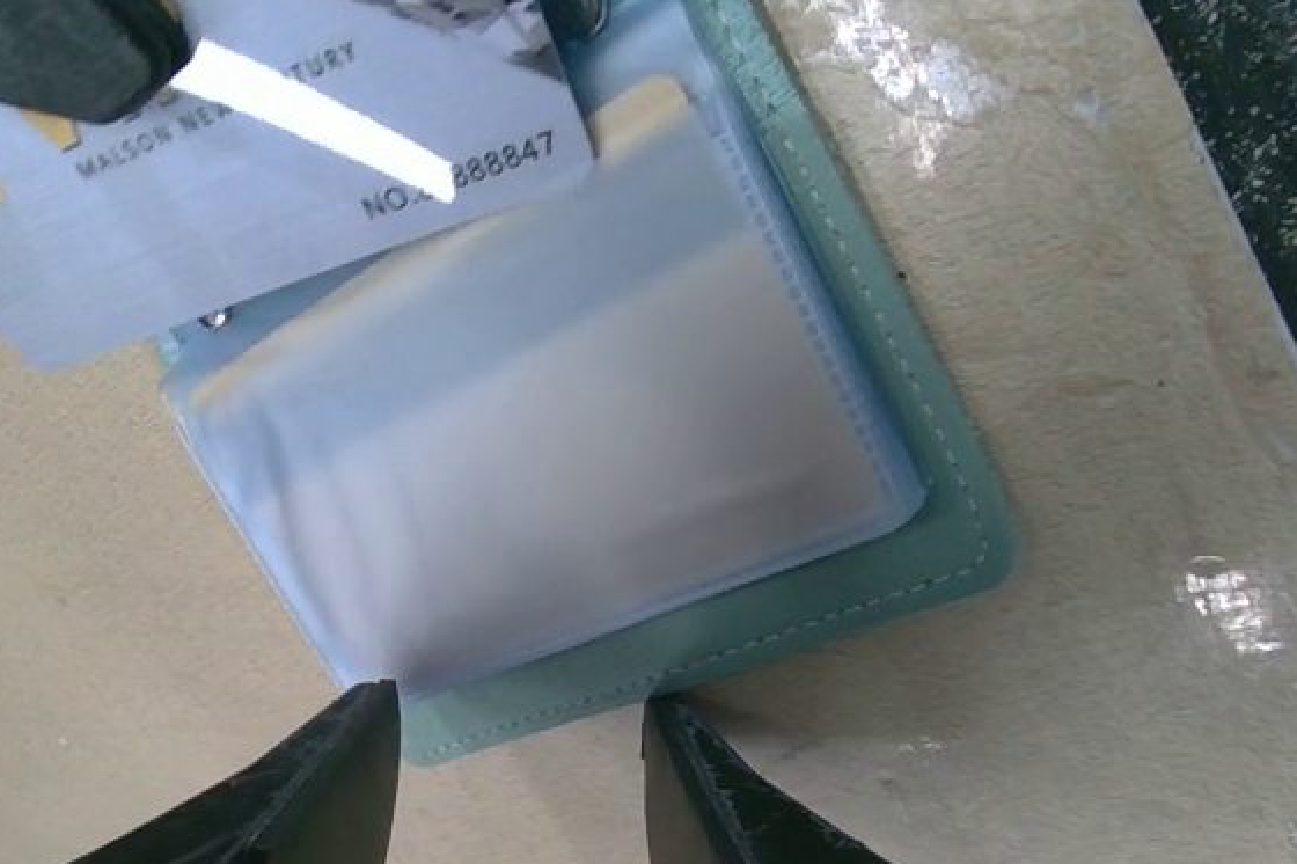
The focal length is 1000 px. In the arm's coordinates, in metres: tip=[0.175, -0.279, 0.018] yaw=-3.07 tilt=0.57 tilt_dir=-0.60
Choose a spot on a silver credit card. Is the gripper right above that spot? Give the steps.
Silver credit card: pixel (272, 191)
Where the gripper would land: (533, 694)
Offset right in the image ≈ -0.027 m
Offset up in the image ≈ 0.073 m
Image right, in the arm's axes = (cos(yaw), sin(yaw)) = (cos(-3.07), sin(-3.07)) = (-0.997, -0.072)
Image up, in the arm's axes = (-sin(yaw), cos(yaw)) = (0.072, -0.997)
Move = offset right × image right + offset up × image up = -0.027 × (-0.997, -0.072) + 0.073 × (0.072, -0.997) = (0.032, -0.071) m
New position = tip + move = (0.175, -0.279) + (0.032, -0.071) = (0.207, -0.350) m
Distance to move = √(0.032² + (-0.071)²) = 0.078 m
Lined up (within 0.02 m)? 0.078 ≥ 0.02, so no
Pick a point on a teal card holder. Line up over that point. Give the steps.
Teal card holder: pixel (946, 538)
Where the gripper would land: (533, 694)
Offset right in the image ≈ 0.053 m
Offset up in the image ≈ 0.036 m
Image right, in the arm's axes = (cos(yaw), sin(yaw)) = (cos(-3.07), sin(-3.07)) = (-0.997, -0.072)
Image up, in the arm's axes = (-sin(yaw), cos(yaw)) = (0.072, -0.997)
Move = offset right × image right + offset up × image up = 0.053 × (-0.997, -0.072) + 0.036 × (0.072, -0.997) = (-0.050, -0.040) m
New position = tip + move = (0.175, -0.279) + (-0.050, -0.040) = (0.125, -0.319) m
Distance to move = √((-0.050)² + (-0.040)²) = 0.064 m
Already lined up (within 0.02 m)? 0.064 ≥ 0.02, so no
